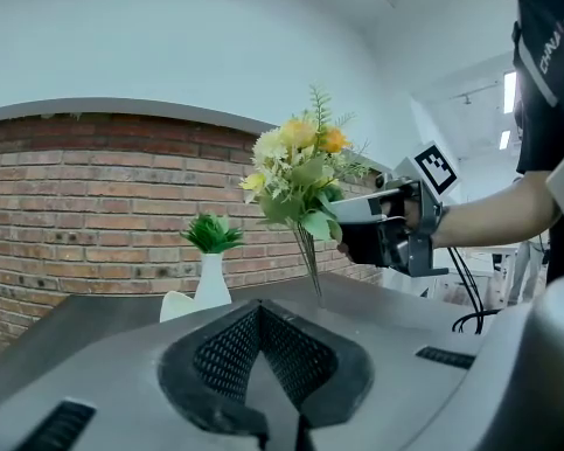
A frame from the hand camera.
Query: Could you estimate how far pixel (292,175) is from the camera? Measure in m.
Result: 0.167 m
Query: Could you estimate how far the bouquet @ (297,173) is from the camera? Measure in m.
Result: 0.166 m
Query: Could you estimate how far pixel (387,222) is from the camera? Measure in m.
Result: 0.199 m
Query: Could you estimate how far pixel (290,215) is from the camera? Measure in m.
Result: 0.186 m
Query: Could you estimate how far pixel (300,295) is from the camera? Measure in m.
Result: 0.668 m
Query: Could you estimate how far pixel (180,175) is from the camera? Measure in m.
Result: 0.586 m
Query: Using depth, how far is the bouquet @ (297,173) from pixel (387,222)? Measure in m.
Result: 0.125 m
